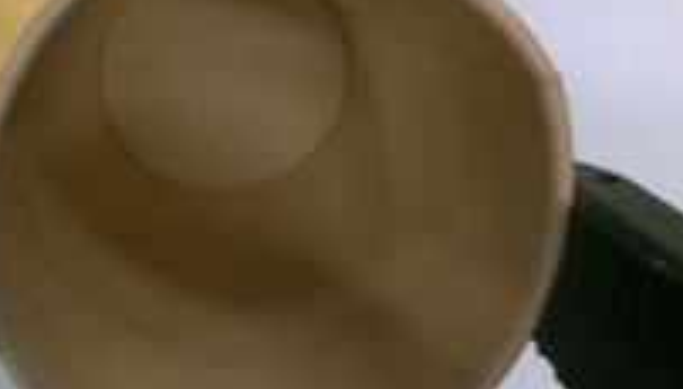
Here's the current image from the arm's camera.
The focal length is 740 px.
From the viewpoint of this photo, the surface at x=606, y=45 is 35.1 cm away.
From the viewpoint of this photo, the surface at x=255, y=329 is 12.5 cm away.
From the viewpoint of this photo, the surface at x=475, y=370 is 9.6 cm away.
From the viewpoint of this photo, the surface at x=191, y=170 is 16.4 cm away.
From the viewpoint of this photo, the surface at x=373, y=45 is 13.6 cm away.
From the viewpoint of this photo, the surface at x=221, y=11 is 14.8 cm away.
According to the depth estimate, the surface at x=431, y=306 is 10.8 cm from the camera.
